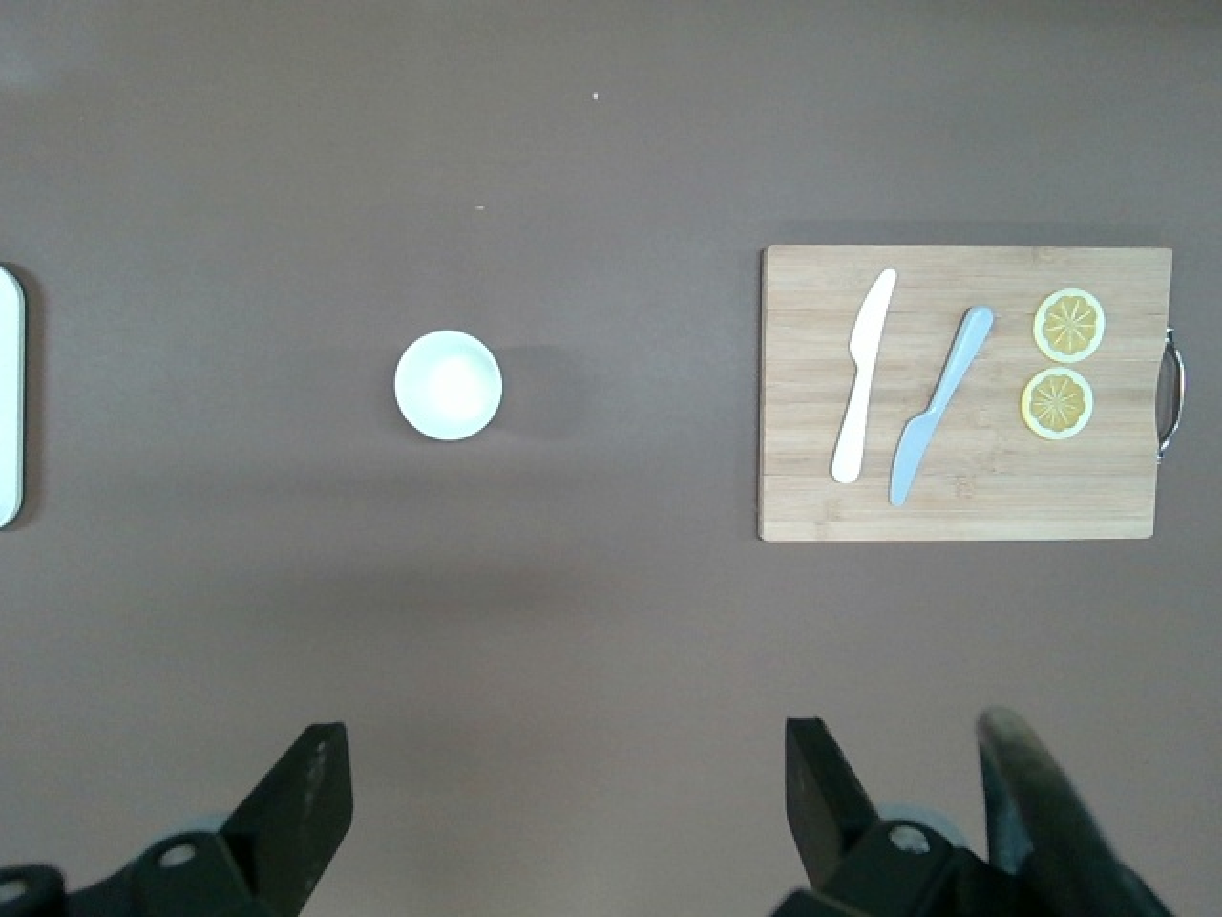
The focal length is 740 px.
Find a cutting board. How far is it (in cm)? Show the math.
Location: (995, 482)
Opposite edges: (759, 392), (1155, 395)
Size in pixels = sqrt((1155 - 759)**2 + (395 - 392)**2) = 396 px
Physical size ~ 32.7 cm
Distance from the camera = focal length * physical size / size in pixels = 740 * 32.7 / 396 = 61.1 cm
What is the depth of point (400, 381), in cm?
52.6
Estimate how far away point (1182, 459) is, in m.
0.612
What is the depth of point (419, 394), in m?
0.535
